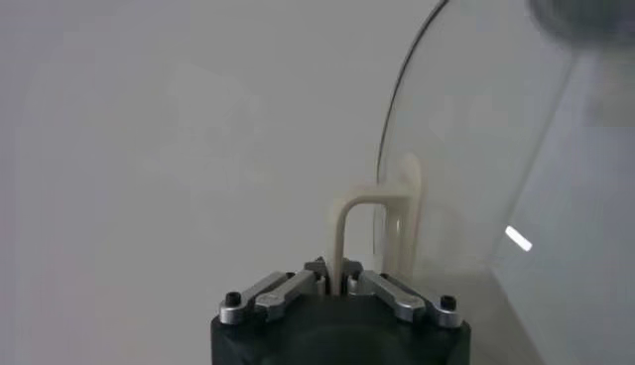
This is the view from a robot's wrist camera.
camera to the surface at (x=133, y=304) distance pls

approx. 65.5 cm

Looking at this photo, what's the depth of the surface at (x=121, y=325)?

approx. 66.7 cm

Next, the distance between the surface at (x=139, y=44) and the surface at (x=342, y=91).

approx. 32.0 cm

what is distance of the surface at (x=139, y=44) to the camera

approx. 49.4 cm

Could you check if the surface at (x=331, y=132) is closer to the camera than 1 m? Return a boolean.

true

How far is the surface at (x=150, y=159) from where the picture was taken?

approx. 56.7 cm

